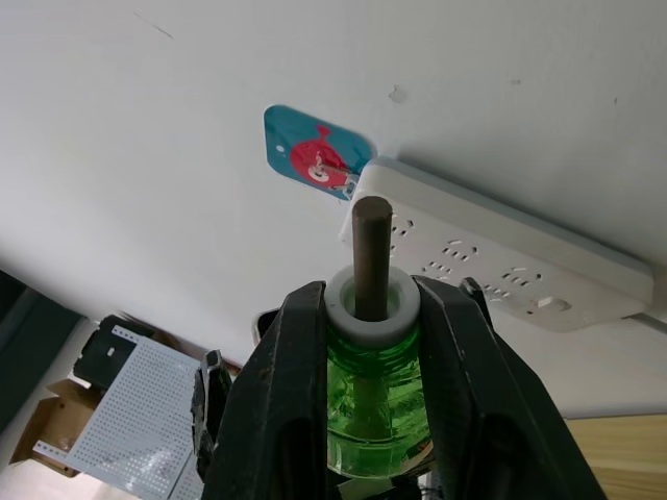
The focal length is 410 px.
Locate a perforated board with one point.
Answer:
(126,407)

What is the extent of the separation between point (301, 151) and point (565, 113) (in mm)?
160

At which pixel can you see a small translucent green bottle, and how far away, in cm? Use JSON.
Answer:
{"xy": [372, 391], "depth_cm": 9.3}

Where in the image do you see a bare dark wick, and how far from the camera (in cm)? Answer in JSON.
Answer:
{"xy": [372, 251], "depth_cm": 7.6}

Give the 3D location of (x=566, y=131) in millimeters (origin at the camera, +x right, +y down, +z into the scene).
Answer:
(106, -55, 186)

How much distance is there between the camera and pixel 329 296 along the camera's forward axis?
3.45 inches

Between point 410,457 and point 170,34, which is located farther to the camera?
point 170,34

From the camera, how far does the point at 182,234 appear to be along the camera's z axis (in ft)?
1.710

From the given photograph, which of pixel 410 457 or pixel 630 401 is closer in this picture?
pixel 410 457

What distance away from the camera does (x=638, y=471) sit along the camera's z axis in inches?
15.23

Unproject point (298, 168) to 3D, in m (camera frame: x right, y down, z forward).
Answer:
(-0.028, -0.059, 0.294)

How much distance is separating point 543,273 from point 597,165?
0.218 feet

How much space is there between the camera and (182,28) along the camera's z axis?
22.2cm

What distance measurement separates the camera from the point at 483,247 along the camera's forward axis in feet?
0.766

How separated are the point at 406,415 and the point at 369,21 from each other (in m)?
0.163

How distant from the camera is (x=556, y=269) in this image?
22.4 centimetres

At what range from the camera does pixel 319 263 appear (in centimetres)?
42.8

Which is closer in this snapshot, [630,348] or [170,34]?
[170,34]

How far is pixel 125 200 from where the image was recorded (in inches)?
19.32
